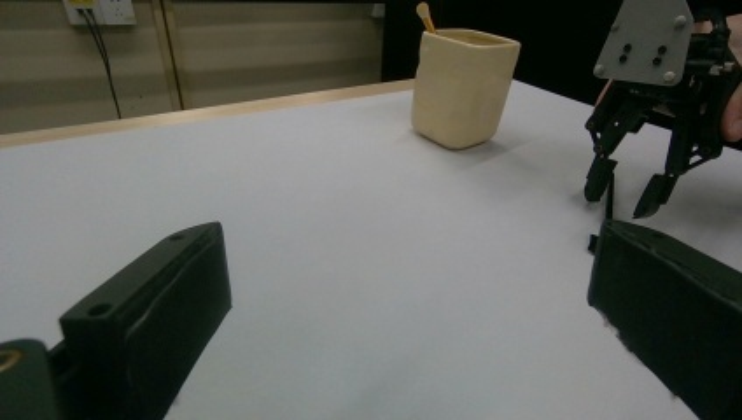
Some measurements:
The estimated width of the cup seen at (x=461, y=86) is 10.2 centimeters.
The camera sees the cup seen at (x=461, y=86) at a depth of 37.4 centimeters.
